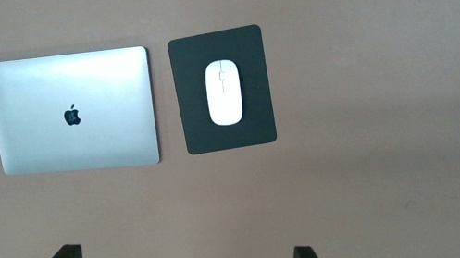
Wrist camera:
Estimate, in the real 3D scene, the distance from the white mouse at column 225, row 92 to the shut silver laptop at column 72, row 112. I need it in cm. approx 28.0 centimeters
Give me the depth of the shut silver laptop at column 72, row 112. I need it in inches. I'd estimate 25.7 inches.
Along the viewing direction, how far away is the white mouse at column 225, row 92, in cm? Looks like 62.1 centimeters.
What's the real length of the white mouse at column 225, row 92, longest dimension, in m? Roughly 0.114 meters.
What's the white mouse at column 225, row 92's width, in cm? I'd say 6.1 centimeters.
